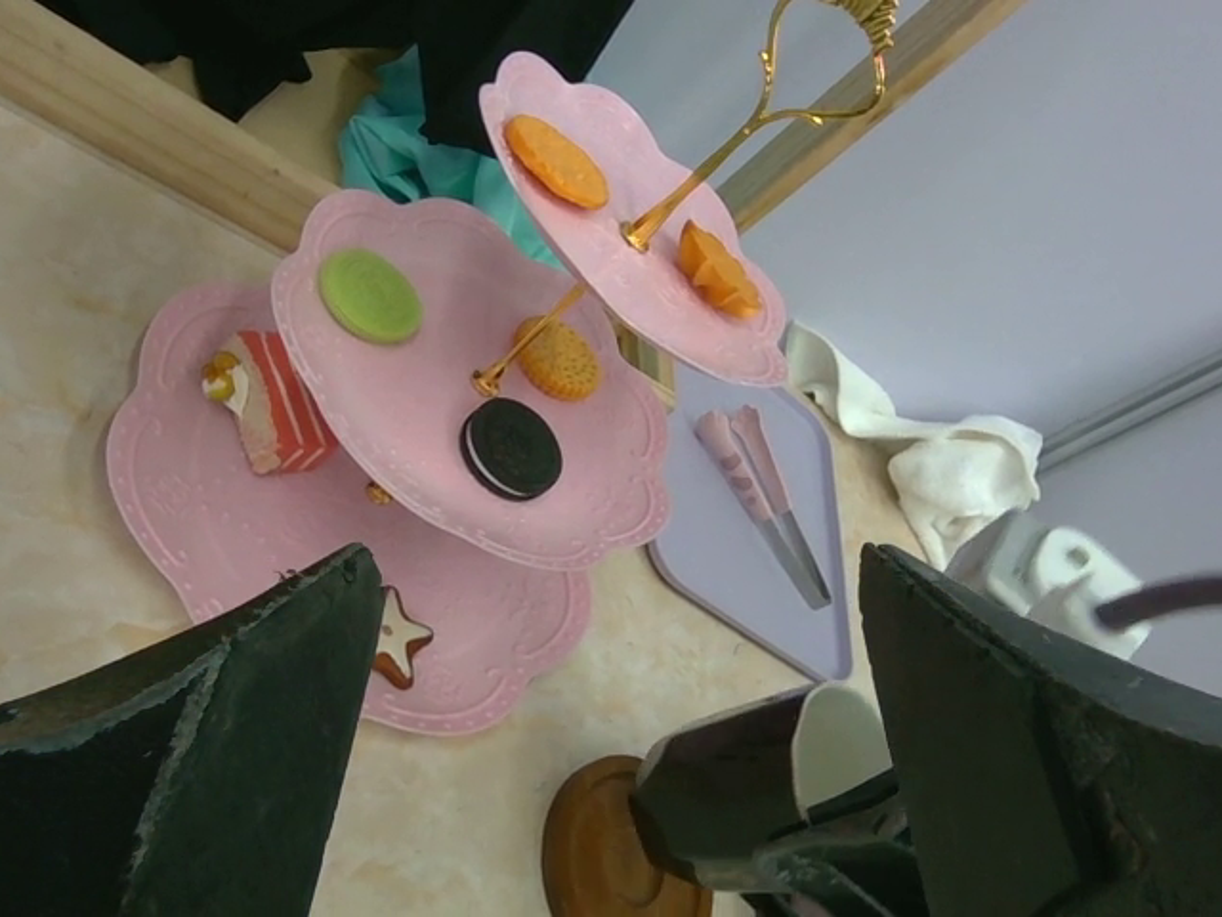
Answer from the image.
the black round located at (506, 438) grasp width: 0.044 m
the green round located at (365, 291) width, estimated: 0.045 m
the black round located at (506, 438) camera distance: 0.346 m
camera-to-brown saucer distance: 0.401 m
